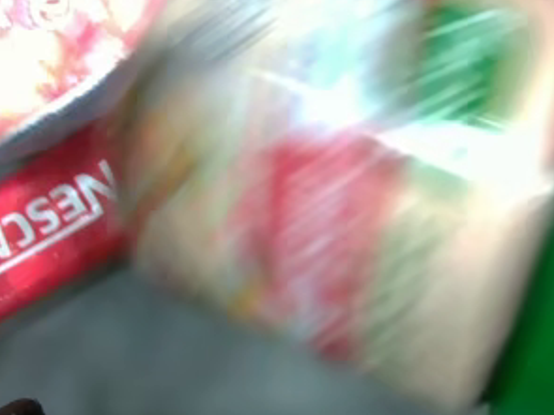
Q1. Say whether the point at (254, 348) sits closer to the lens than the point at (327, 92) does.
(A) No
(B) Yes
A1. (A) No

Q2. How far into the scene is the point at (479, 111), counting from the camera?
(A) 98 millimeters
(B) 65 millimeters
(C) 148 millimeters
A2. (B) 65 millimeters

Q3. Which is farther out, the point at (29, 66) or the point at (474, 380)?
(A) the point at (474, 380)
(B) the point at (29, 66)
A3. (B) the point at (29, 66)

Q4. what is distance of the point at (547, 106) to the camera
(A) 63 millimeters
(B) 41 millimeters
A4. (A) 63 millimeters

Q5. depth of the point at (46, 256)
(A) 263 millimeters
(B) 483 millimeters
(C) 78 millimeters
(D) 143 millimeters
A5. (D) 143 millimeters

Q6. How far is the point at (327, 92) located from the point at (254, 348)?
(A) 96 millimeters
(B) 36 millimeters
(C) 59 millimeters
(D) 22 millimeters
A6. (A) 96 millimeters

